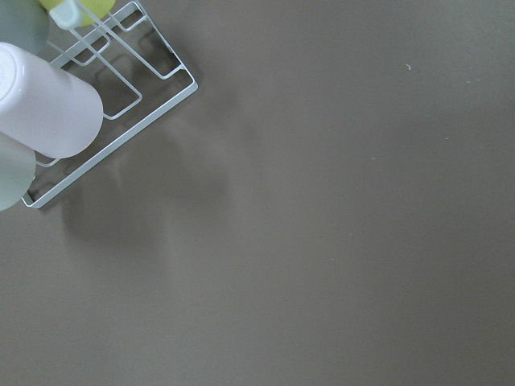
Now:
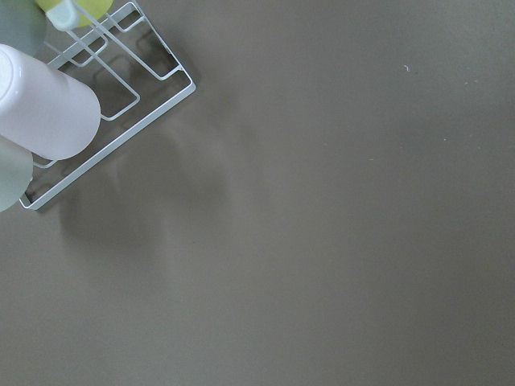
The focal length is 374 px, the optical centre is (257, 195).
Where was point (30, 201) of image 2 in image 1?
[32, 200]
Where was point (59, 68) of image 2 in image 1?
[62, 67]
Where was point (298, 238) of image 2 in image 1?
[299, 237]
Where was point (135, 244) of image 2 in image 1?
[137, 242]
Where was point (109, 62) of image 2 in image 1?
[112, 61]
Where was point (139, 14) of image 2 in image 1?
[141, 14]
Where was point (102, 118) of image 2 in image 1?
[104, 117]
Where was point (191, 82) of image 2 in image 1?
[193, 81]
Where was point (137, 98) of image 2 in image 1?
[139, 97]
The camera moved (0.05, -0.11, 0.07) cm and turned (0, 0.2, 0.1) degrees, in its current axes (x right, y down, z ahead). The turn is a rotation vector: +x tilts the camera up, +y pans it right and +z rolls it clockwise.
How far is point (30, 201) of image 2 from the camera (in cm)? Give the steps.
Same point in image 1: (32, 200)
Lens distortion: small
Corrected for the turn = (32, 200) rotated by (0, -0.2, -0.1) degrees = (30, 200)
Disparity in y = 200 - 201 = -1 px, too small to triangulate
Depth ≈ 41.9 cm
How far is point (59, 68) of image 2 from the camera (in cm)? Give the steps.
Same point in image 1: (62, 67)
Lens distortion: small
Corrected for the turn = (62, 67) rotated by (0, -0.2, -0.1) degrees = (60, 67)
Disparity in x = 60 - 59 = 1 px, too small to triangulate
Depth ≈ 44.2 cm
